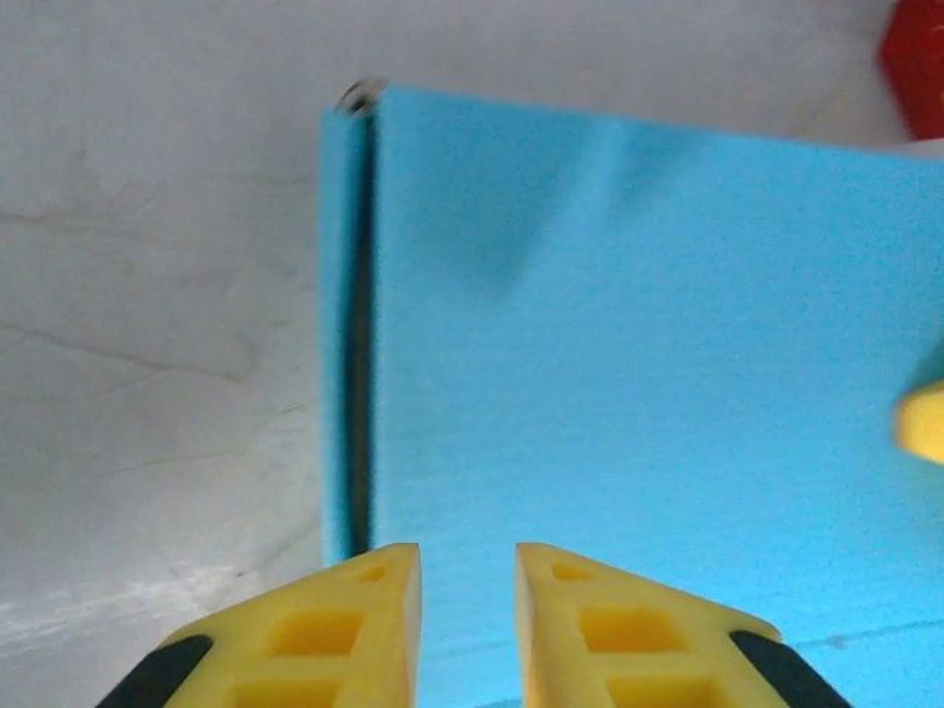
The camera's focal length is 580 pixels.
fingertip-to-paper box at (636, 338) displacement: right by 3.4 centimetres; up by 2.5 centimetres; forward by 3.8 centimetres
